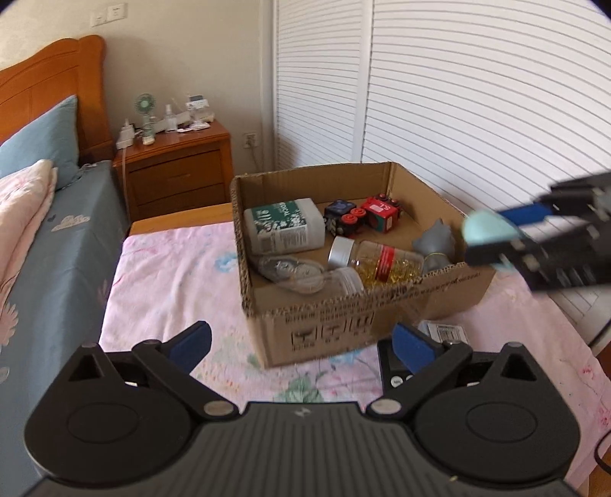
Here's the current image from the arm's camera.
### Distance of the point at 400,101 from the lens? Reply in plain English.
Maybe 60.4 centimetres.

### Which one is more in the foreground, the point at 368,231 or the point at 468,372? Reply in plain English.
That's the point at 468,372.

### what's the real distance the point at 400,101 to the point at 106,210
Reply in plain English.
approx 90.2 centimetres

